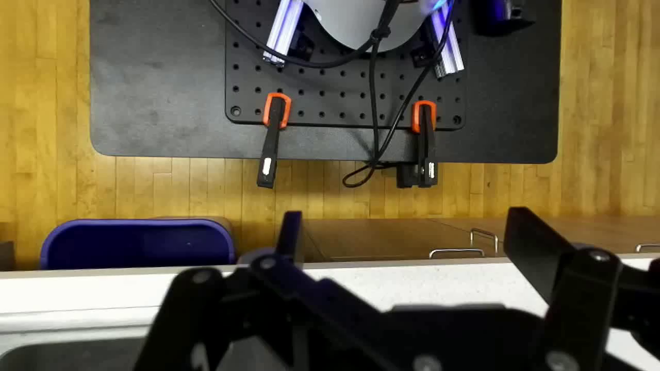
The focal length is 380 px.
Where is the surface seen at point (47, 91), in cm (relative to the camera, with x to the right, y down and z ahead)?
(-94.4, -29.7, 124.4)

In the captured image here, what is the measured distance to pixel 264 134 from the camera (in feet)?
1.55

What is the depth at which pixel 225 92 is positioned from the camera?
0.46 m

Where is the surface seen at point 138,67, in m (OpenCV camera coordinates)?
(-0.230, -0.134, 0.443)

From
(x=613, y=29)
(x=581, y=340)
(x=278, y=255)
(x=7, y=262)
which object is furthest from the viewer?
(x=613, y=29)

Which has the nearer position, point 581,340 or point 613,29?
point 581,340

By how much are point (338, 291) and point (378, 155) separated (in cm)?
39.4

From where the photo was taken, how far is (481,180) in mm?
1513

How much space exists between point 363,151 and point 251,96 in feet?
0.51

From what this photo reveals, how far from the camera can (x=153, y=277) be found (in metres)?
0.47

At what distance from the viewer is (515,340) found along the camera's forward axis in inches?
3.24

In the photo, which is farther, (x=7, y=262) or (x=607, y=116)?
(x=607, y=116)

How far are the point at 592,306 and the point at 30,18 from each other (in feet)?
5.39

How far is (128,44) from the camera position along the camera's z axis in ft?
1.45

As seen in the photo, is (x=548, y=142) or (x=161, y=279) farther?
(x=548, y=142)

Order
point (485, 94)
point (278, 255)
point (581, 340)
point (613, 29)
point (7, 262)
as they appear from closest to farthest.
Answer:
point (581, 340) → point (278, 255) → point (485, 94) → point (7, 262) → point (613, 29)

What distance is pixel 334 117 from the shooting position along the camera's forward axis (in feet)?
1.55

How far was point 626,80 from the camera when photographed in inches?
63.28

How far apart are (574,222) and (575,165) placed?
35.1 cm

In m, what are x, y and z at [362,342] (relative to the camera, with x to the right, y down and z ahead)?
(0.006, 0.032, 0.075)

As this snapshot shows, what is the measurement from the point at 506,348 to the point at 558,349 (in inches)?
0.43

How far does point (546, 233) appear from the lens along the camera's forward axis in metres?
0.13

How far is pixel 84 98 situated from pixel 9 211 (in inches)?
17.36
